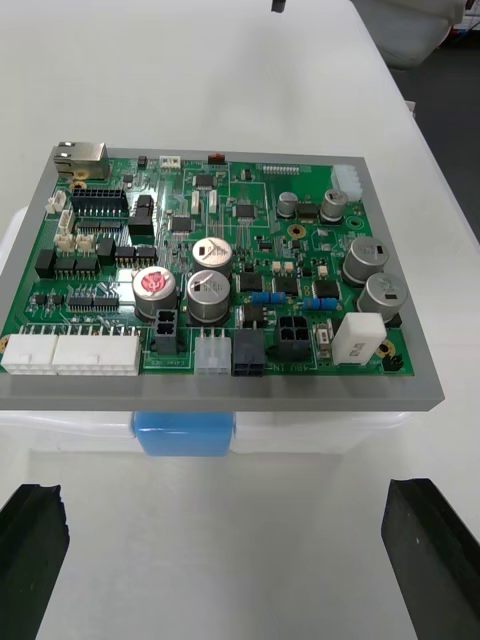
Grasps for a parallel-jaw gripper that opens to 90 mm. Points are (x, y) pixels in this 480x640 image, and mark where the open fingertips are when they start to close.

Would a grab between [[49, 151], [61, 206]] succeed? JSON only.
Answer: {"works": false, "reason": "slips"}

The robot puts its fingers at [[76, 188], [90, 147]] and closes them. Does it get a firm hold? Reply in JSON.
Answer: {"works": true}

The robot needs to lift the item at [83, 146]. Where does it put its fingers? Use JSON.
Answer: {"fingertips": [[36, 164], [131, 157]]}

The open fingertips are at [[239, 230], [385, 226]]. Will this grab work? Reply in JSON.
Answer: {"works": false, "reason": "slips"}

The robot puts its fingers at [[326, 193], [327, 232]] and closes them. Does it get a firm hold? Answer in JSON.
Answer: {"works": true}

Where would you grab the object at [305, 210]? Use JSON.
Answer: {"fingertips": [[261, 204], [359, 216]]}

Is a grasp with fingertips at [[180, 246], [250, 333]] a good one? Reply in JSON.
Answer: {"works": true}

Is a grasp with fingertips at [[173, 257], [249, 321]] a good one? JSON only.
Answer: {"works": true}

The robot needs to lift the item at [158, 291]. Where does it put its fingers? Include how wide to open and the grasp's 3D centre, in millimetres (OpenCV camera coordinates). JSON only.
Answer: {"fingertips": [[116, 290], [251, 313]], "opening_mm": 60, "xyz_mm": [-23, -7, 171]}

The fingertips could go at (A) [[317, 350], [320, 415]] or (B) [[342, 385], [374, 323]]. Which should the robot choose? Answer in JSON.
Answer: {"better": "B", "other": "finger_hits_object"}

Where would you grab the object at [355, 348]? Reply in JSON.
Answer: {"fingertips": [[323, 297], [380, 410]]}

